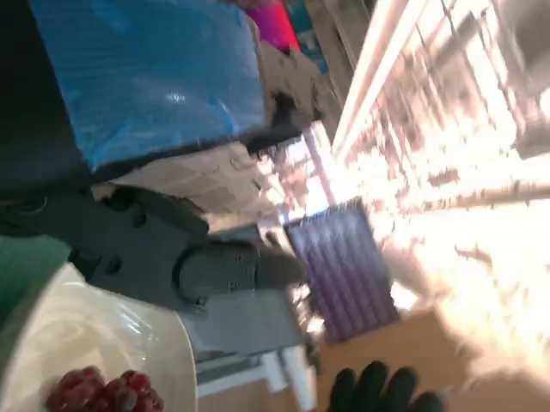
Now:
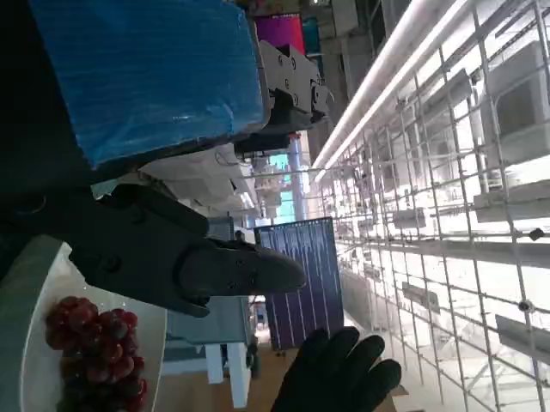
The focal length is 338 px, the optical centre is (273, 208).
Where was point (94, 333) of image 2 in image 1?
[99, 409]
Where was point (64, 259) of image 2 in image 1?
[59, 330]
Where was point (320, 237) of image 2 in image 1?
[353, 219]
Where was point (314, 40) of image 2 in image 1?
[304, 18]
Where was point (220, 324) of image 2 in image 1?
[269, 331]
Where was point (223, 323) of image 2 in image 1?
[272, 329]
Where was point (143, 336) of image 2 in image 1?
[173, 383]
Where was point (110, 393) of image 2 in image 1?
out of view
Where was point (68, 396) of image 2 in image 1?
out of view
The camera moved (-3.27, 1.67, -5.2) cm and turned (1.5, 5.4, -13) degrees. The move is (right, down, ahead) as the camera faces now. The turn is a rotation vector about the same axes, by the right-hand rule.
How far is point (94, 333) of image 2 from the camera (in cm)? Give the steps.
Match in image 1: (99, 409)
Lens distortion: small
Corrected for the turn = (99, 409) rotated by (-1.5, -5.4, 13) degrees = (7, 382)
Disparity in x = 7 - 94 = -87 px
Pixels from centre = 7 - 273 = -266 px
Depth = (focal length * move right - pixels from centre * move ahead) / disparity = (338 * (-3.27) - (-266) * (-5.2)) / (-87) = (-1105.26 - 1383.2) / (-87) = -2488.46 / (-87) = 28.6 cm
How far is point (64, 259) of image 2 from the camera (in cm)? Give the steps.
Match in image 1: (59, 330)
Lens distortion: small
Corrected for the turn = (59, 330) rotated by (-1.5, -5.4, 13) degrees = (-16, 290)
Disparity in x = -16 - 64 = -80 px
Pixels from centre = -16 - 273 = -289 px
Depth = (focal length * move right - pixels from centre * move ahead) / disparity = (338 * (-3.27) - (-289) * (-5.2)) / (-80) = (-1105.26 - 1502.8) / (-80) = -2608.06 / (-80) = 32.6 cm
